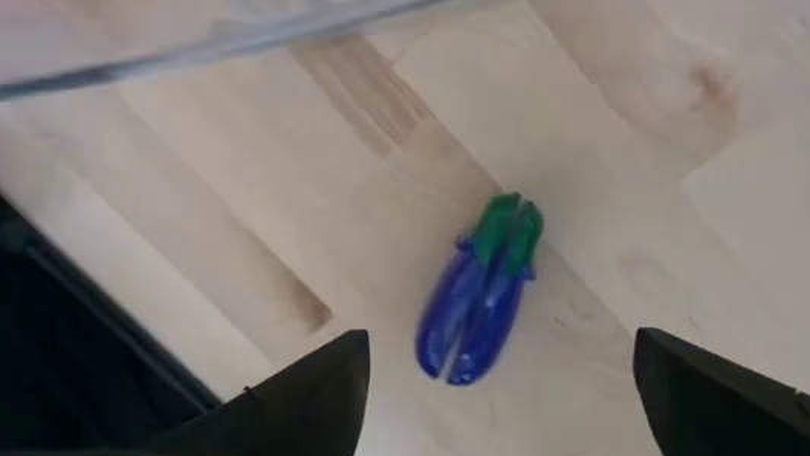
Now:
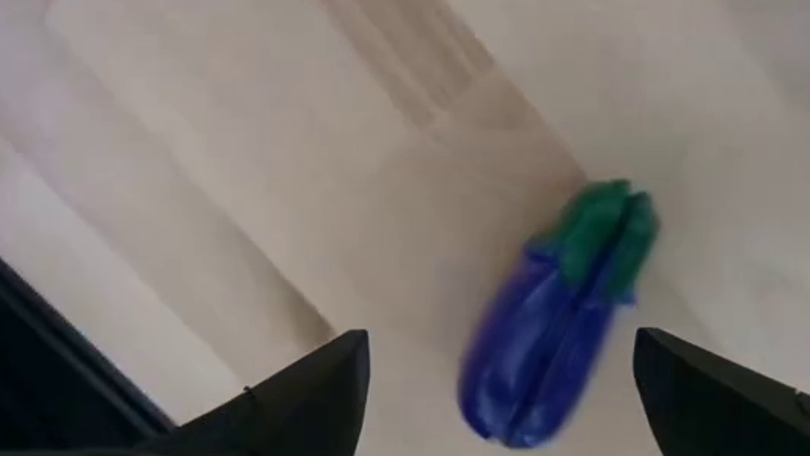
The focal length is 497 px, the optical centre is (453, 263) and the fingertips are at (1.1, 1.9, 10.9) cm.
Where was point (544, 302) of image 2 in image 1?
[470, 280]
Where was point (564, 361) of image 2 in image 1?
[484, 321]
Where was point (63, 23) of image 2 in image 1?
[130, 93]
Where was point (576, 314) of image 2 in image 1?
[489, 288]
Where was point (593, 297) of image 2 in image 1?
[500, 275]
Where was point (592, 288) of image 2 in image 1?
[498, 268]
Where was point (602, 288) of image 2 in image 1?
[505, 268]
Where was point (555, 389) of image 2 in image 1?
[480, 341]
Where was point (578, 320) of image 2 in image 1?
[492, 292]
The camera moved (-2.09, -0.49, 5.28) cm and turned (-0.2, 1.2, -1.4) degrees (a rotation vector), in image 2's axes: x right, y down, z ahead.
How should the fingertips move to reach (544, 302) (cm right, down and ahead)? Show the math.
In image 1: (470, 280)
Lens distortion: small
With the camera's turn undone = (470, 280) rotated by (0.2, -1.2, 1.4) degrees = (459, 279)
Disparity in x = 459 - 544 = -85 px
Pixels from centre = 459 - 453 = 6 px
Depth = (focal length · move right - pixels from centre · move ahead) / disparity = (497 · (-2.09) - 6 · 5.28) / (-85) = (-1038.73 - 31.68) / (-85) = -1070.41 / (-85) = 12.6 cm
Right of the camera = (x - centre x) · depth / focal length = (544 - 453) · 12.6 / 497 = 2.3 cm
Down from the camera = (y - centre y) · depth / focal length = (302 - 263) · 12.6 / 497 = 1.0 cm
Offset = (right, down, depth) - fingertips = (2.3, 1.0, 12.6) - (1.1, 1.9, 10.9) = (1.2, -0.9, 1.7) cm
Between the fingers? no
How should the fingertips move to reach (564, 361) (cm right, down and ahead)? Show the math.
In image 1: (484, 321)
Lens distortion: small
With the camera's turn undone = (484, 321) rotated by (0.2, -1.2, 1.4) degrees = (472, 320)
Disparity in x = 472 - 564 = -92 px
Pixels from centre = 472 - 453 = 19 px
Depth = (focal length · move right - pixels from centre · move ahead) / disparity = (497 · (-2.09) - 19 · 5.28) / (-92) = (-1038.73 - 100.32) / (-92) = -1139.05 / (-92) = 12.4 cm
Right of the camera = (x - centre x) · depth / focal length = (564 - 453) · 12.4 / 497 = 2.8 cm
Down from the camera = (y - centre y) · depth / focal length = (361 - 263) · 12.4 / 497 = 2.4 cm
Offset = (right, down, depth) - fingertips = (2.8, 2.4, 12.4) - (1.1, 1.9, 10.9) = (1.7, 0.5, 1.5) cm
Between the fingers? maybe
